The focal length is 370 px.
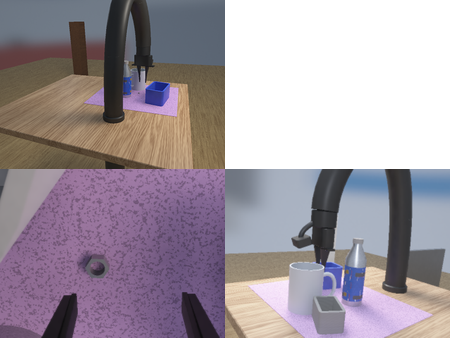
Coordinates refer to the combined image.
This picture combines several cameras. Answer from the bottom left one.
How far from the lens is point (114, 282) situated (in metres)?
0.177

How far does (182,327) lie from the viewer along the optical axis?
18.7 centimetres

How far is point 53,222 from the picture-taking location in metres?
0.165

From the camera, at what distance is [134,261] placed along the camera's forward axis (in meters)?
0.173

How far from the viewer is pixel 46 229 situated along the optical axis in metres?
0.167

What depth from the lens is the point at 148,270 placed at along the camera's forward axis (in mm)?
174

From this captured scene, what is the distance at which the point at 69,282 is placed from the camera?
17.8 cm

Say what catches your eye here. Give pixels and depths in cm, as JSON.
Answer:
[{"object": "nut", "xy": [94, 272], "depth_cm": 17.2}]
